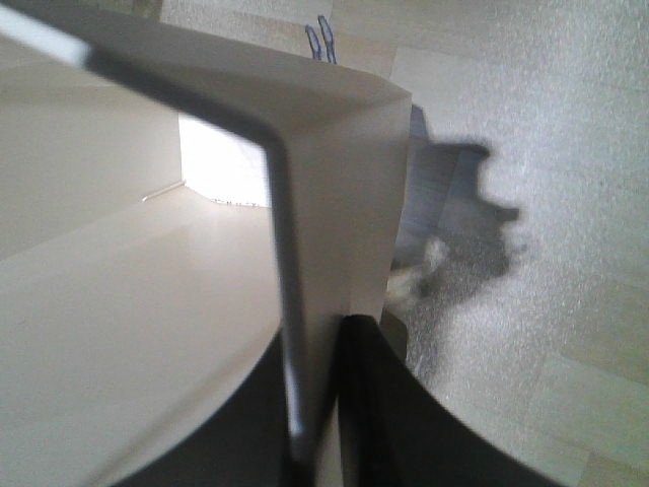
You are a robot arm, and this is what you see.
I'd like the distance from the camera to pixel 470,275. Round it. Close to 71 centimetres.
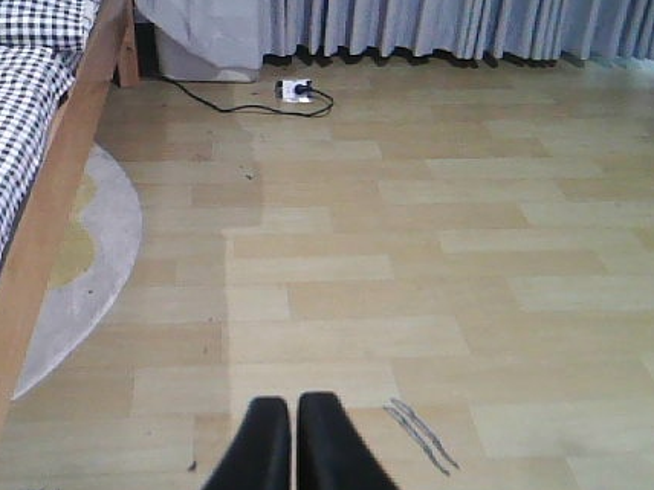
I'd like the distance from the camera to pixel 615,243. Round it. Close to 189 centimetres.
